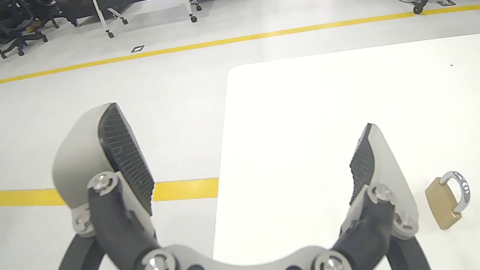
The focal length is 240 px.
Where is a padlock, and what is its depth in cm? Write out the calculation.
Location: (445, 200)
Edge pixels: (439, 177), (460, 219)
Span in the image = sqrt((460 - 439)^2 + (219 - 177)^2) = 47 px
Physical span: about 4.4 cm
Depth = focal length * physical span / span in the image = 240 * 4.4 / 47 = 22.5 cm
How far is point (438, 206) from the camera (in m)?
0.244
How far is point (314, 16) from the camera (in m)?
2.409
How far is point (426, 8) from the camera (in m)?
2.112
